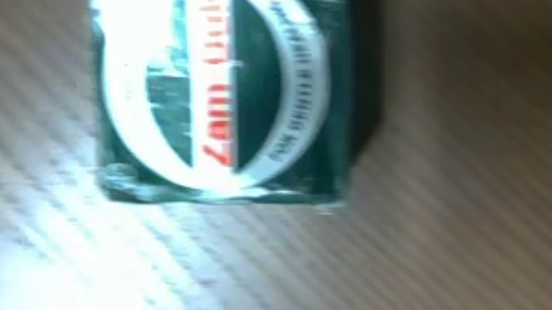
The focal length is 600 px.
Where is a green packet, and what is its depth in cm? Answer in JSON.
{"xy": [219, 24], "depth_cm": 14.3}
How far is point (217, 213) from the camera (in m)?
0.174
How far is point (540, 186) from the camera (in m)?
0.161
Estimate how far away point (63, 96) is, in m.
0.175
